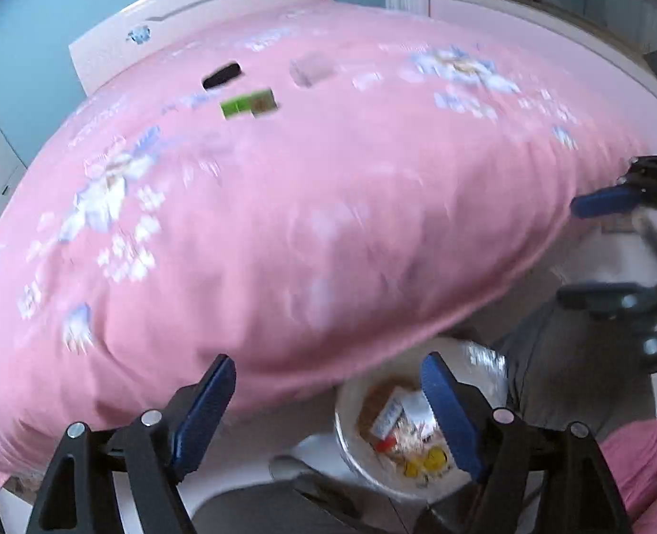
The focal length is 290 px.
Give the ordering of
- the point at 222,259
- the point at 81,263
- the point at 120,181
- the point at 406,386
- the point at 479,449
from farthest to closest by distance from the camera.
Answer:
1. the point at 406,386
2. the point at 120,181
3. the point at 81,263
4. the point at 222,259
5. the point at 479,449

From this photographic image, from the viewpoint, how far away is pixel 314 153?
25.6 centimetres

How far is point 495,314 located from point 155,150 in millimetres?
810

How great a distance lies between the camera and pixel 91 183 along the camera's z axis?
1.117 ft

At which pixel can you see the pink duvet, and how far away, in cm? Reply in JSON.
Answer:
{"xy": [279, 204], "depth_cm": 22.5}

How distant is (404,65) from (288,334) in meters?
0.449

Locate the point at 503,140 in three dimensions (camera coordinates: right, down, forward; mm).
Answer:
(188, -141, 253)

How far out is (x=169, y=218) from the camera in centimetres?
23.6

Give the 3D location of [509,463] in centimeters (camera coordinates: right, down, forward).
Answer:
(4.4, 4.7, 4.8)

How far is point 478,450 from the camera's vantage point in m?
0.059

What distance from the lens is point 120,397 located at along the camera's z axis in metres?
0.185

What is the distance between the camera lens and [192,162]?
0.281 m

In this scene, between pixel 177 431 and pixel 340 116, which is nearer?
pixel 177 431

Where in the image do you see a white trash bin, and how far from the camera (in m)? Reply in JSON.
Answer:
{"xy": [352, 448], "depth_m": 0.334}

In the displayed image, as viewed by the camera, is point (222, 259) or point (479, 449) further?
point (222, 259)

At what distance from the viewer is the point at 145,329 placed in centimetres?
19.5

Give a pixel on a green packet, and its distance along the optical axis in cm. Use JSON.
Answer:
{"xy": [248, 104], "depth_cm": 34.0}

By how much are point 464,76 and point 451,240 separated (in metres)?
0.333

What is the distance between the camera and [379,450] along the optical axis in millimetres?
520

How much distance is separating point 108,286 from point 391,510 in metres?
0.675
